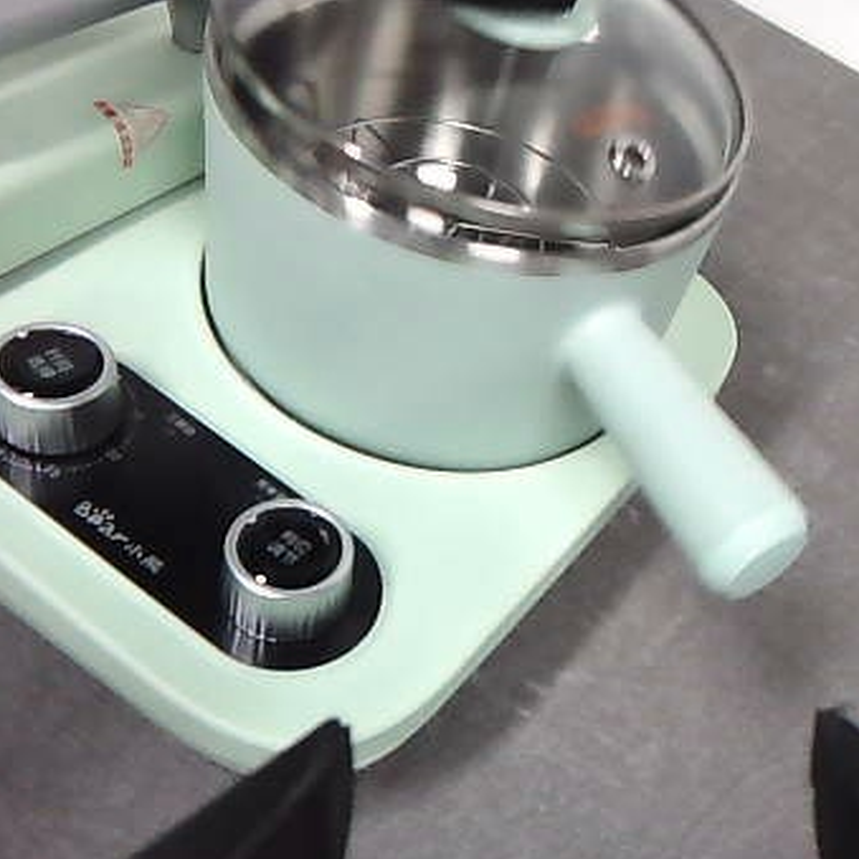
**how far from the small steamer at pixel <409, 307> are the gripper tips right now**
196 mm

